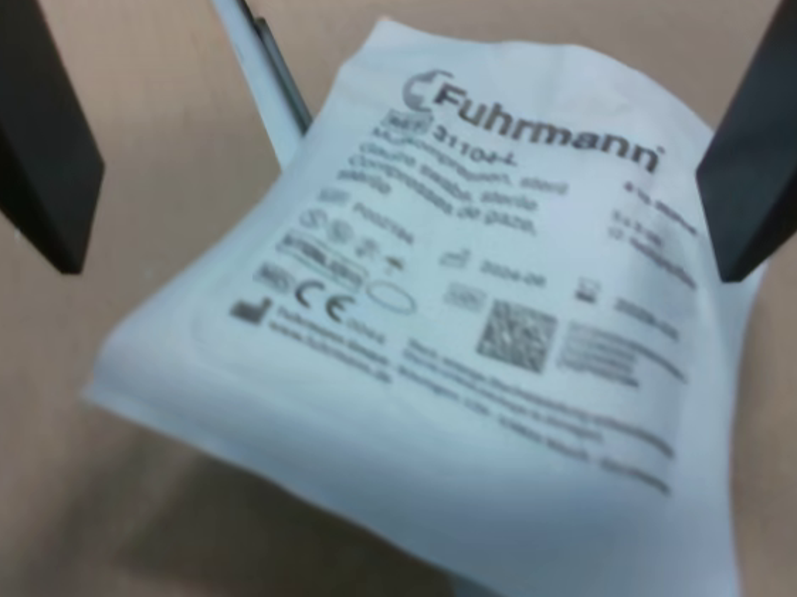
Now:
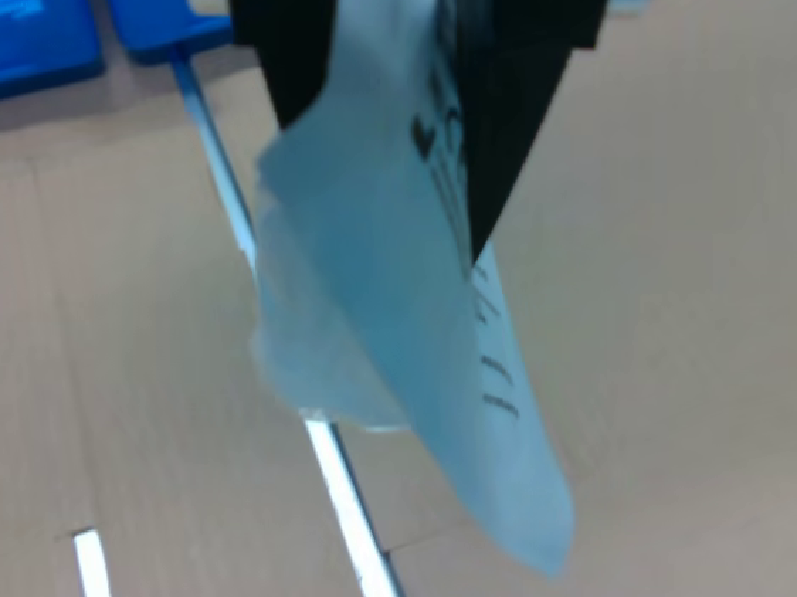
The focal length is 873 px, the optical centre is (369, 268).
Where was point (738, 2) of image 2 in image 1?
out of view
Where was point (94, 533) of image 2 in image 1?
out of view
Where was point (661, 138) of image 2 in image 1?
out of view
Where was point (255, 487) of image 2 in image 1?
[151, 173]
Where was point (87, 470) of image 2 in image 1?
out of view
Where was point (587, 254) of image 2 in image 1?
out of view
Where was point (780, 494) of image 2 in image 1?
out of view
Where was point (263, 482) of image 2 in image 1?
[165, 169]
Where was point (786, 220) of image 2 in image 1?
out of view
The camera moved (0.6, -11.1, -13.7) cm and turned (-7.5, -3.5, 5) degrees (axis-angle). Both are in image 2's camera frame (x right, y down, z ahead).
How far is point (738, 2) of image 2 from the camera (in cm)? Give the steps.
Same point in image 1: out of view, so can't triangulate
Estimated depth ≈ 44.7 cm
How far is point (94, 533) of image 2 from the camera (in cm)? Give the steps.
Same point in image 1: out of view, so can't triangulate
Estimated depth ≈ 29.2 cm
